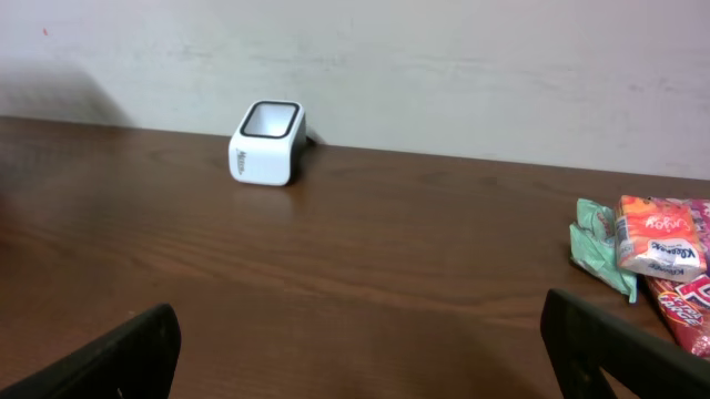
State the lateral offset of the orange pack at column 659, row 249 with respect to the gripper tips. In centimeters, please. The left-right offset of the orange pack at column 659, row 249 with respect to the end effector is 26.3 cm to the right.
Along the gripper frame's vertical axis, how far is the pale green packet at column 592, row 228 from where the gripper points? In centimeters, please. The gripper's vertical error to the pale green packet at column 592, row 228, expressed in its own frame, is 11.5 cm down.
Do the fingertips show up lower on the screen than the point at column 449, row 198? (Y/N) Y.
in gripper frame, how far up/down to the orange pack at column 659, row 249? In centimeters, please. The gripper's vertical error to the orange pack at column 659, row 249, expressed in its own frame, is 9.7 cm down.
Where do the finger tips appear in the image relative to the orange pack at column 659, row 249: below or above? In the image, the finger tips are below the orange pack at column 659, row 249.
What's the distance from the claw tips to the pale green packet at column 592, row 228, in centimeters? The gap from the gripper tips to the pale green packet at column 592, row 228 is around 38.1 cm.
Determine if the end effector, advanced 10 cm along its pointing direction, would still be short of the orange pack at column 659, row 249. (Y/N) Y
